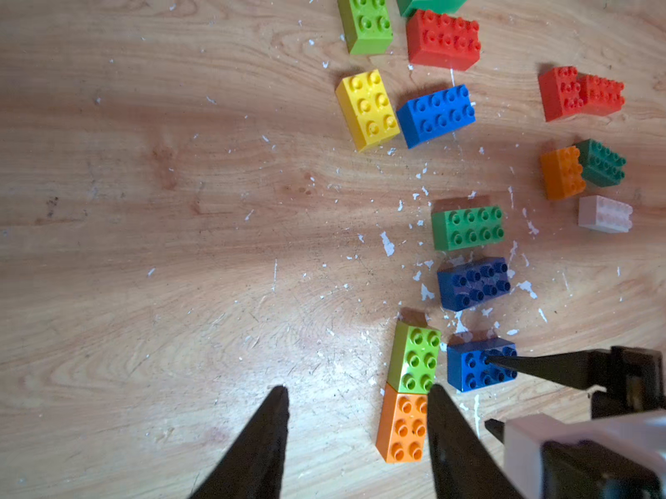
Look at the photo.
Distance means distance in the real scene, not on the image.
Checking: how far is the spot at (135, 327) from the spot at (563, 363)? No need to be exact. Answer in a sentence.

A straight line from the spot at (135, 327) to the spot at (563, 363) would be 29 cm long.

depth from camera for the spot at (563, 363)
No need to be exact. Answer in a sentence.

Looking through the camera, the spot at (563, 363) is about 19 cm away.

Looking at this photo, what's the depth of the spot at (376, 270)? No need to be exact. Answer in a sentence.

In this image, the depth of the spot at (376, 270) is roughly 23 cm.

Camera-to-spot at (135, 327) range? No need to be exact. Answer in a sentence.

The distance between the lens and the spot at (135, 327) is 18 cm.

